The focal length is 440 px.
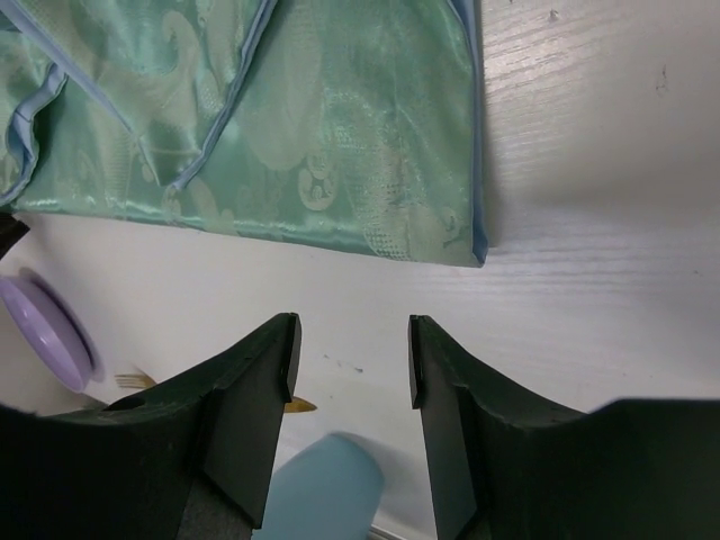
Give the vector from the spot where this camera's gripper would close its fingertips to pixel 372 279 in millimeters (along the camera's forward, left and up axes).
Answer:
(77, -7, 13)

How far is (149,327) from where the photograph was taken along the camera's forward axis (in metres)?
0.44

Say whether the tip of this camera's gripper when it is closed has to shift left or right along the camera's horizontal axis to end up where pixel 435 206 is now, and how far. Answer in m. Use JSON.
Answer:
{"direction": "right", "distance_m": 0.033}

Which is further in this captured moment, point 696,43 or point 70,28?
point 70,28

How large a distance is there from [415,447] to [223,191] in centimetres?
19.6

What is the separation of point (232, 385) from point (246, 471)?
2.5cm

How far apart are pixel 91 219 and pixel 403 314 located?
12.73 inches

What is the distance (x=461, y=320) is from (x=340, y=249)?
0.232 feet

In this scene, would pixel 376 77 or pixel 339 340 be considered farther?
pixel 339 340

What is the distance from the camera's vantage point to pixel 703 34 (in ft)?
0.38

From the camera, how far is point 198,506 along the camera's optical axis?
0.07 metres

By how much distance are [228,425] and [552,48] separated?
0.14 metres

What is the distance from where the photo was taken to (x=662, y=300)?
15.2 cm

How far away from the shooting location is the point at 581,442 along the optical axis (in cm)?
3.9

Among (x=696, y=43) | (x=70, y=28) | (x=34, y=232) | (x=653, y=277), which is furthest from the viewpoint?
(x=34, y=232)

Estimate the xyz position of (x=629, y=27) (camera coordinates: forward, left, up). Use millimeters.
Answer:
(123, -73, 67)

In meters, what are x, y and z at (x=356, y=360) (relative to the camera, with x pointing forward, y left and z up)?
(0.269, 0.009, -0.057)

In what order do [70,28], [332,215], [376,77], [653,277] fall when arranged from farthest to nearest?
[70,28], [332,215], [376,77], [653,277]

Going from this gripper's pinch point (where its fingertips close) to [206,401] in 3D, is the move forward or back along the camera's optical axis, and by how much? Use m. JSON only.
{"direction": "back", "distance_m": 0.072}

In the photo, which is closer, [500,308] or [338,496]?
[500,308]

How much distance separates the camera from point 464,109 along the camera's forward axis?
0.16 meters

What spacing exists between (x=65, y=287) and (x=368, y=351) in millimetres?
466

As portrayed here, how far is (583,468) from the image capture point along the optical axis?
0.126 ft

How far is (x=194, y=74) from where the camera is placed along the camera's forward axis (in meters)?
0.23

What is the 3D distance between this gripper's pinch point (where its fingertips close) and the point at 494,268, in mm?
69

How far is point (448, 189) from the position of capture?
0.18 meters

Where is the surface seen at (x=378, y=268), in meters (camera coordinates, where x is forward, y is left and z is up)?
(0.220, -0.004, -0.001)
